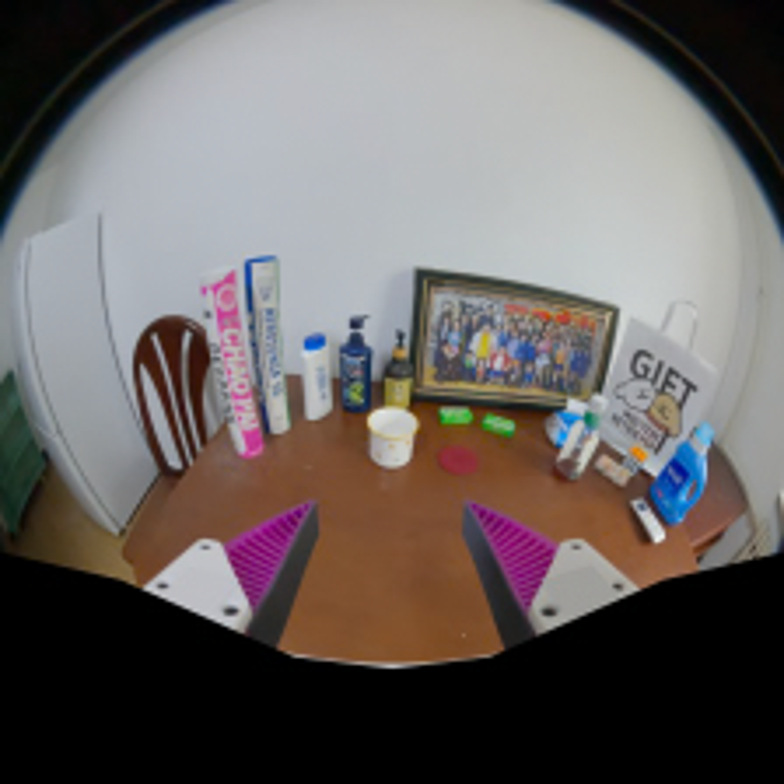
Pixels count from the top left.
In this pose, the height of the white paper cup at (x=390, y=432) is 9 centimetres.
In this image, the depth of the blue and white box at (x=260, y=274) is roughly 48 centimetres.
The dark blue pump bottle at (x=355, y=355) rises 23 centimetres from the tabletop.
